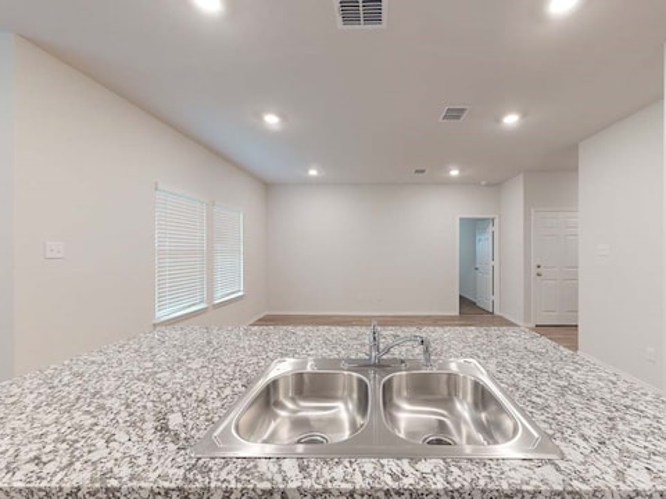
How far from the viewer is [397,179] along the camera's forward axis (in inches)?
234

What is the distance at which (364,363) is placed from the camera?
1.21 metres

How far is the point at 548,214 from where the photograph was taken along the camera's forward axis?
205 inches

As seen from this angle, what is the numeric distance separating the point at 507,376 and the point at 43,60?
10.6ft

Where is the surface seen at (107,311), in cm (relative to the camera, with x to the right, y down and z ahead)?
(-177, 49, 304)

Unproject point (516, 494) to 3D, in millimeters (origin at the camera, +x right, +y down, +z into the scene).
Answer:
(305, 403, 549)

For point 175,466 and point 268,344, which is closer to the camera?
point 175,466

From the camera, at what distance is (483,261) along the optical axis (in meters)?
7.02

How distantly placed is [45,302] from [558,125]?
4476mm

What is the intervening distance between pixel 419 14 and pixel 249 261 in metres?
4.75

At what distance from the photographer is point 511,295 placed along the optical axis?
571cm

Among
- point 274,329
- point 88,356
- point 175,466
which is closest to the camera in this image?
point 175,466

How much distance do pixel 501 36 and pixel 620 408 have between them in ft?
6.76

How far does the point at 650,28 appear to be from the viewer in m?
1.83

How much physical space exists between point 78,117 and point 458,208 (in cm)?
543

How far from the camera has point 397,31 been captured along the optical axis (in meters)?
2.00

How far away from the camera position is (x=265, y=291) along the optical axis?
21.9 feet

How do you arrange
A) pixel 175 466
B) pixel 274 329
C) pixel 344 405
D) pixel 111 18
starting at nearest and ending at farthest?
pixel 175 466
pixel 344 405
pixel 274 329
pixel 111 18

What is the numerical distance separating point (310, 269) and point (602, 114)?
4.91 metres

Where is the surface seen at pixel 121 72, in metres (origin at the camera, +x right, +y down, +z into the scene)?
(-1.50, -1.28, 2.73)

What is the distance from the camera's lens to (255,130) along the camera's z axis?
3.78 meters

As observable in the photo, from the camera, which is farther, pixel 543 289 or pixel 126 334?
pixel 543 289

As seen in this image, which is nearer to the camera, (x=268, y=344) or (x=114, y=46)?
(x=268, y=344)
